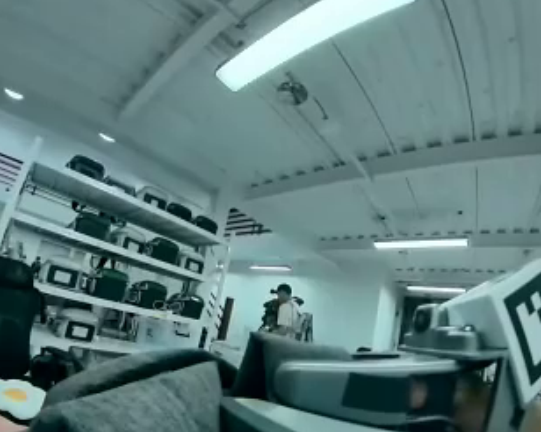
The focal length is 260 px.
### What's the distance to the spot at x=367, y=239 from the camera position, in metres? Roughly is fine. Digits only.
4.6

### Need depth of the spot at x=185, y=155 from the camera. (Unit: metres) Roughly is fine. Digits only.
3.0

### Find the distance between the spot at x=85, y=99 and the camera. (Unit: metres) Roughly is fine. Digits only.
2.2

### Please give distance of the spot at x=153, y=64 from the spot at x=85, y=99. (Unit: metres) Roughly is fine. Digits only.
0.8

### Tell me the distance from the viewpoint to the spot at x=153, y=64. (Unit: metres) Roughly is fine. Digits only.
2.0

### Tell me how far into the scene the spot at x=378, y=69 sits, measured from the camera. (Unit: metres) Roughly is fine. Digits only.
1.9

